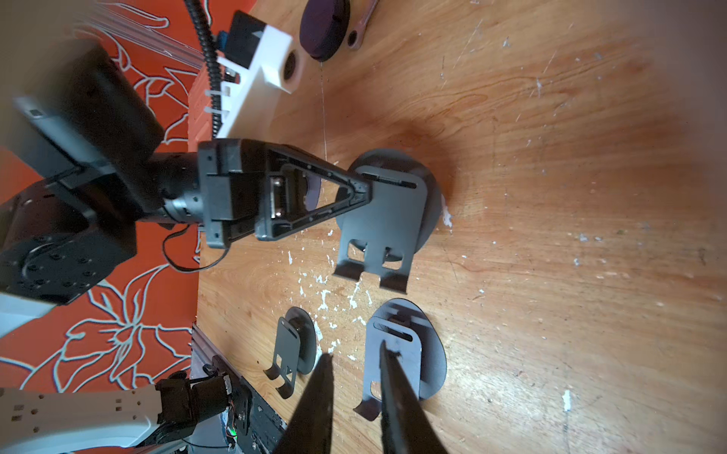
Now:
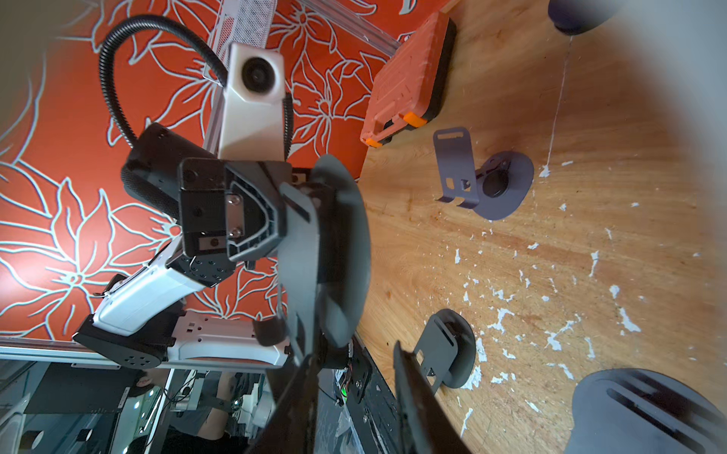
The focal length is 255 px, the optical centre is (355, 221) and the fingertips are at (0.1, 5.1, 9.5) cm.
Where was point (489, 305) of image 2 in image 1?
[316, 291]
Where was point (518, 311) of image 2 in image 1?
[332, 288]
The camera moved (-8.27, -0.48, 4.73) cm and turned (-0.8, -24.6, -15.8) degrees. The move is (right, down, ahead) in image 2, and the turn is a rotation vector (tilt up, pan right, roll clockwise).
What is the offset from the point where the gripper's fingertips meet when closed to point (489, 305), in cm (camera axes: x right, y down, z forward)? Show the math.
Match in image 1: (316, 291)
Lens distortion: small
Corrected for the turn = (316, 291) rotated by (0.8, 24.6, 15.8) degrees = (408, 290)
Parallax in x = 408 - 489 = -81 px
Pixels from centre = 408 - 355 = 53 px
Depth = (focal length * move right - pixels from centre * move ahead) / parallax = (255 * (-8.27) - 53 * 4.73) / (-81) = (-2108.85 - 250.69) / (-81) = -2359.54 / (-81) = 29.1 cm
Right of the camera: about 15.3 cm
Down from the camera: about 9.0 cm
From the fingertips = (right, down, depth) - fingertips = (15.3, 9.0, 29.1) - (0.1, 5.1, 9.5) = (15.2, 3.9, 19.6) cm
If I closed now, would that point be between the fingertips? no
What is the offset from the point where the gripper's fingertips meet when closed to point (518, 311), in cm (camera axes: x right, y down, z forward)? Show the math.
Match in image 1: (332, 288)
Lens distortion: small
Corrected for the turn = (332, 288) rotated by (0.8, 24.6, 15.8) degrees = (425, 293)
Parallax in x = 425 - 518 = -93 px
Pixels from centre = 425 - 355 = 70 px
Depth = (focal length * move right - pixels from centre * move ahead) / parallax = (255 * (-8.27) - 70 * 4.73) / (-93) = (-2108.85 - 331.1) / (-93) = -2439.95 / (-93) = 26.2 cm
Right of the camera: about 16.7 cm
Down from the camera: about 8.6 cm
From the fingertips = (right, down, depth) - fingertips = (16.7, 8.6, 26.2) - (0.1, 5.1, 9.5) = (16.6, 3.5, 16.7) cm
If I closed now, would that point be between the fingertips? no
